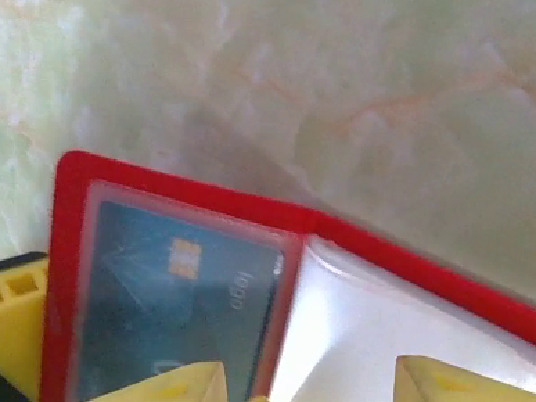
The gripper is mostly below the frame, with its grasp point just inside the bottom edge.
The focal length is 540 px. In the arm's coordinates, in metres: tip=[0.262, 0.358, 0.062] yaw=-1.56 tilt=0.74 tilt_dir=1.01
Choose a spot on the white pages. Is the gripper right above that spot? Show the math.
White pages: at (407, 326)
Where the gripper would land: (423, 317)
Gap right in the image ≈ -0.005 m
Gap up in the image ≈ -0.003 m
Image right, in the arm's axes = (cos(yaw), sin(yaw)) = (cos(-1.56), sin(-1.56)) = (0.011, -1.000)
Image up, in the arm's axes = (-sin(yaw), cos(yaw)) = (1.000, 0.011)
Move = gap right × image right + gap up × image up = -0.005 × (0.011, -1.000) + (-0.003) × (1.000, 0.011) = (-0.003, 0.005) m
New position = tip + move = (0.262, 0.358) + (-0.003, 0.005) = (0.259, 0.363) m
Length of the move = √((-0.003)² + 0.005²) = 0.006 m
Lined up (within 0.02 m)? 0.006 < 0.02, so yes
